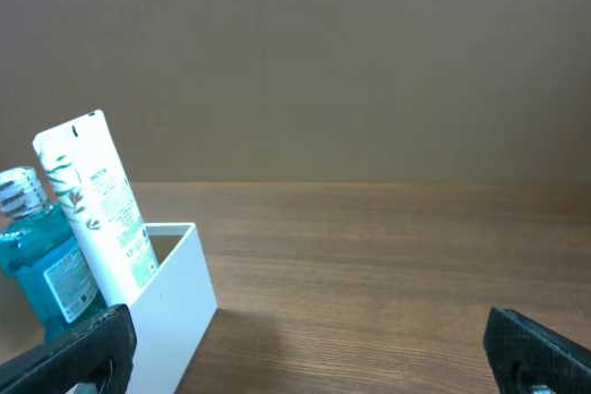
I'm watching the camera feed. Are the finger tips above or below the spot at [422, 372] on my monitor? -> Above
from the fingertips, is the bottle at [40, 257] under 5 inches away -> No
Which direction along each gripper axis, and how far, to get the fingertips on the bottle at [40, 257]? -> 8.7 inches to the left, 3.9 inches down, 6.5 inches forward
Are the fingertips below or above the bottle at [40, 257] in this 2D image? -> Below
